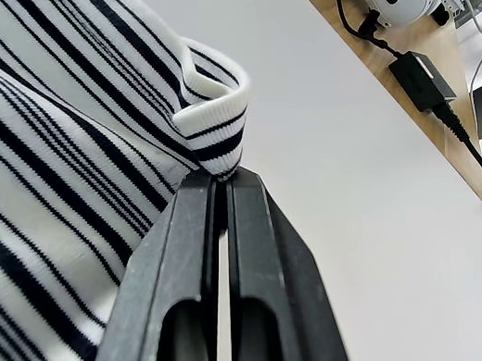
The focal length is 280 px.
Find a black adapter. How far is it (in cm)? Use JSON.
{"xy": [414, 71], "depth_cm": 36.8}
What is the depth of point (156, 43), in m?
0.11
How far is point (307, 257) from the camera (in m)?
0.06
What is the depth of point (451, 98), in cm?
37.6
